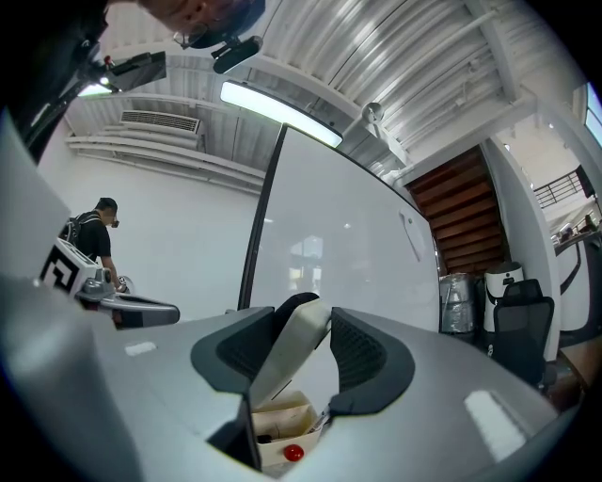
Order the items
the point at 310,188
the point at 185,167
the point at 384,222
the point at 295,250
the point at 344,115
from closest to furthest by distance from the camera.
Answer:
the point at 295,250, the point at 310,188, the point at 384,222, the point at 344,115, the point at 185,167

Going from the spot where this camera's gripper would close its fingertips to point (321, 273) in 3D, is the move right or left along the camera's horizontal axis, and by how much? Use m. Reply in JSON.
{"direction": "right", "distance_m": 0.050}

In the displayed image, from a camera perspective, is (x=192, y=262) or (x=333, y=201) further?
(x=192, y=262)

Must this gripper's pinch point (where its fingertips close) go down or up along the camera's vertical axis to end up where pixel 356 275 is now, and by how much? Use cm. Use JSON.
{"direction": "down", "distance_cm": 5.2}

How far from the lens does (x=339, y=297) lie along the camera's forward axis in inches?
12.97

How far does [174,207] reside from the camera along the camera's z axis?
158.7 cm

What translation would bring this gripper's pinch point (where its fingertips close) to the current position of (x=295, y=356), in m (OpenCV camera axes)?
(0.001, 0.043, -0.012)

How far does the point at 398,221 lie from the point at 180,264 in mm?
2270

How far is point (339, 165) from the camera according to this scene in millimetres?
485

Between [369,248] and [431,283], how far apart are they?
64.7cm

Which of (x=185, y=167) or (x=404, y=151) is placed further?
(x=185, y=167)

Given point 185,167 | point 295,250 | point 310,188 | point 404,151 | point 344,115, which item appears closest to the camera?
point 295,250

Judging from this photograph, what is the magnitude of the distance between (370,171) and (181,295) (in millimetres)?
2271

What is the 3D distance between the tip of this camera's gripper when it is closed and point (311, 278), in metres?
0.21

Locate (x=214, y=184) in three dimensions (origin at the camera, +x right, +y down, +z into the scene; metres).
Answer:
(-1.392, -0.837, 1.960)

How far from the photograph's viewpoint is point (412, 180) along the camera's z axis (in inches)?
64.11

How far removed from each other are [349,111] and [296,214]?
1414 mm

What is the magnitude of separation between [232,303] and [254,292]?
6.082 feet

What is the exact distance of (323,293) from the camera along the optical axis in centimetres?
31.2

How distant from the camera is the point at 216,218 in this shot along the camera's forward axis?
73.70 inches

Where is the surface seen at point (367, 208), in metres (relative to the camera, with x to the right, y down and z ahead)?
(0.239, -0.108, 0.491)

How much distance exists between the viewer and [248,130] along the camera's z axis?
4.861 feet

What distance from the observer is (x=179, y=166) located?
1.64m

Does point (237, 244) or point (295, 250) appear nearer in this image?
point (295, 250)

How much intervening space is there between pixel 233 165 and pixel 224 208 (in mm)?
663

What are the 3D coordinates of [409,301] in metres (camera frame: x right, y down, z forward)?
(0.456, 0.273, 0.490)

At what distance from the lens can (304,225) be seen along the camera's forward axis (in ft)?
1.10
